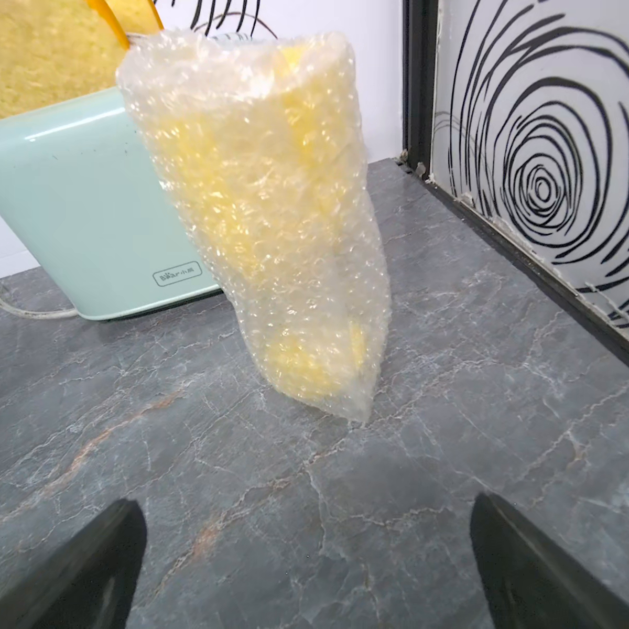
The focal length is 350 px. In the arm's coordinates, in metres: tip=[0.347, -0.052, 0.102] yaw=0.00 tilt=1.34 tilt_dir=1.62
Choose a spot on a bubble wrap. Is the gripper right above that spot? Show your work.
Bubble wrap: at (245, 114)
Going straight down, the gripper lands at: (350, 609)
Gap right in the picture ≈ -0.009 m
Gap up in the picture ≈ 0.098 m
Picture right, in the arm's axes = (cos(yaw), sin(yaw)) = (cos(0.00), sin(0.00)) = (1.000, 0.000)
Picture up, in the arm's axes = (-sin(yaw), cos(yaw)) = (0.000, 1.000)
Move = gap right · picture right + gap up · picture up = -0.009 · (1.000, 0.000) + 0.098 · (0.000, 1.000) = (-0.009, 0.098) m
New position = tip + move = (0.347, -0.052) + (-0.009, 0.098) = (0.338, 0.046) m
Distance to move = √((-0.009)² + 0.098²) = 0.098 m
Lined up (within 0.02 m)? 0.098 ≥ 0.02, so no
